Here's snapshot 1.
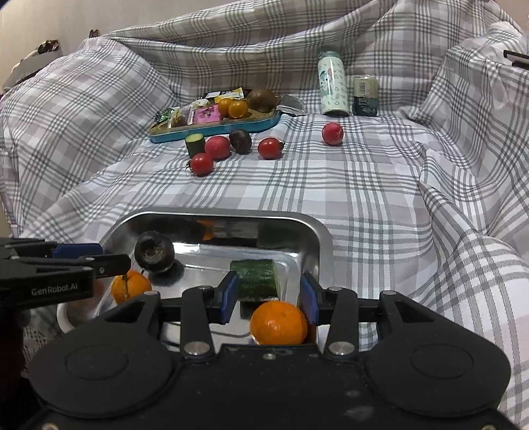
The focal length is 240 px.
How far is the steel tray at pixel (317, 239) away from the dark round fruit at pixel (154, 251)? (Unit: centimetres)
16.2 cm
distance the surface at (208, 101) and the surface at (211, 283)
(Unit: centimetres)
48.3 cm
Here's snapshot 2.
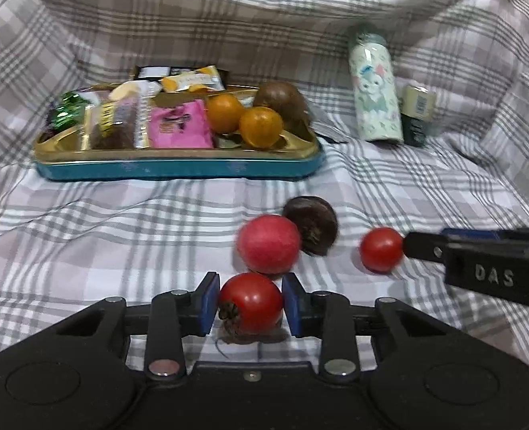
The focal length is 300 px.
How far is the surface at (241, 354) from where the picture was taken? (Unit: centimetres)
14.9 cm
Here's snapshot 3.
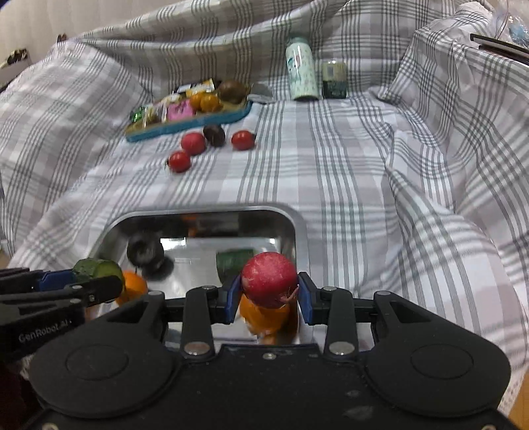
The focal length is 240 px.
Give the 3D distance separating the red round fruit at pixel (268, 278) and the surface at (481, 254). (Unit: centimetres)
14.2 cm
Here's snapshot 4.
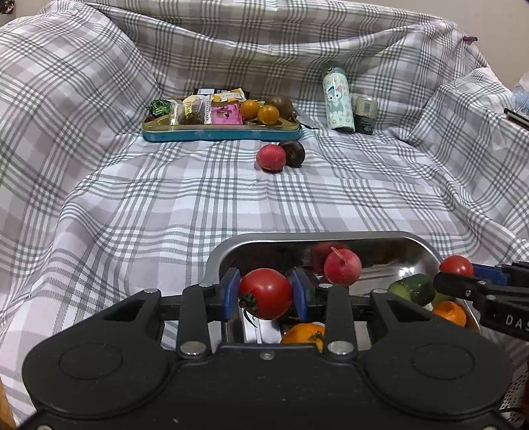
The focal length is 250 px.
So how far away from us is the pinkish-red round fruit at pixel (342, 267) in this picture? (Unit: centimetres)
21.5 cm
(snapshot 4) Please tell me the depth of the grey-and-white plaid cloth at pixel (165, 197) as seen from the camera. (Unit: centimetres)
27.8 cm
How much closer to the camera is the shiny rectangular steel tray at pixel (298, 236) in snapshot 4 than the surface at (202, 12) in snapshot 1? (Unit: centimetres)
22.5 cm
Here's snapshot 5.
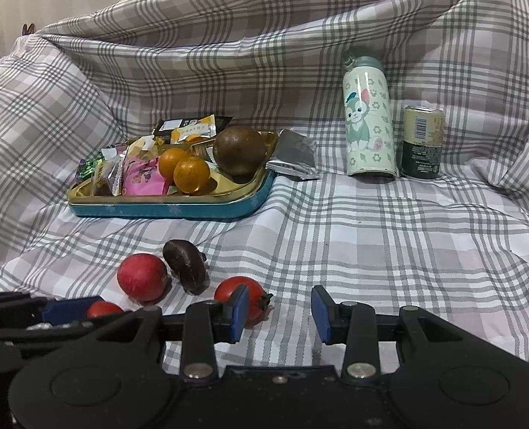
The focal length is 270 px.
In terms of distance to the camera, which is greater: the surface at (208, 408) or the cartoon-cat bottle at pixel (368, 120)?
the cartoon-cat bottle at pixel (368, 120)
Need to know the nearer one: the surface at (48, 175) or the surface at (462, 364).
the surface at (462, 364)
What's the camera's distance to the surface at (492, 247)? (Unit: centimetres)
20.2 cm
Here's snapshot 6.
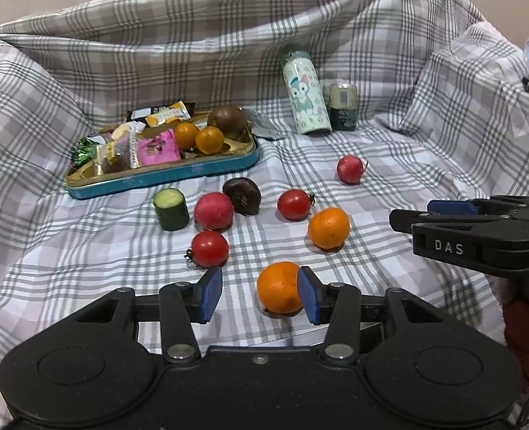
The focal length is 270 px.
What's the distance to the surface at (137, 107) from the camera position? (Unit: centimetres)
46.3 cm
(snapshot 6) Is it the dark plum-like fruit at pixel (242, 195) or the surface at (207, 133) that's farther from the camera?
the surface at (207, 133)
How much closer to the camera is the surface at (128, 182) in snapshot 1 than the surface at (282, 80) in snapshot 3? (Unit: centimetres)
20.4 cm
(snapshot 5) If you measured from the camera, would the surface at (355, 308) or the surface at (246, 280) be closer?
the surface at (355, 308)
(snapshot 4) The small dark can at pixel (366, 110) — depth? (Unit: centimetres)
53.1 cm
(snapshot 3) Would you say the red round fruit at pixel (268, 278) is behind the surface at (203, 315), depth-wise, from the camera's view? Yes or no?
yes
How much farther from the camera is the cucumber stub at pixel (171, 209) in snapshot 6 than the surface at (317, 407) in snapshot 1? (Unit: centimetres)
22.3 cm
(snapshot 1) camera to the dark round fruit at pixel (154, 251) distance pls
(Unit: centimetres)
23.1 cm
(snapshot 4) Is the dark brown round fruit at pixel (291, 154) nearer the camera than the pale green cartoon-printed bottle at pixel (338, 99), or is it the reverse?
the dark brown round fruit
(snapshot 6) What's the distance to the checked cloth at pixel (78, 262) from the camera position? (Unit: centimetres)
23.2 cm
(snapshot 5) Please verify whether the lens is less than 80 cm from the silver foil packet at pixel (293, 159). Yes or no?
yes
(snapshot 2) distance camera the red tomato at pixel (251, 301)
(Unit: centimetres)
13.6 cm
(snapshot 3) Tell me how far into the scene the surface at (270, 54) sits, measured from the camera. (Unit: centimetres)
53.9 cm
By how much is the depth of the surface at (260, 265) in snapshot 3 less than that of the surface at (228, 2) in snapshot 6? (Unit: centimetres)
23.5 cm
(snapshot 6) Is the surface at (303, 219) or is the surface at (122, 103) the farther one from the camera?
the surface at (122, 103)
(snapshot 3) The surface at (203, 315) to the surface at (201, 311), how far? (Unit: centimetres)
0.3 cm
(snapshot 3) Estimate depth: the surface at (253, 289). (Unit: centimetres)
12.6 cm
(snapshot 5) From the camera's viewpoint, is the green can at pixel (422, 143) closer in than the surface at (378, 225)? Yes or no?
no
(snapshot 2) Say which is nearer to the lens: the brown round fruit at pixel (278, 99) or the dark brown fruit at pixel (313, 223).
the dark brown fruit
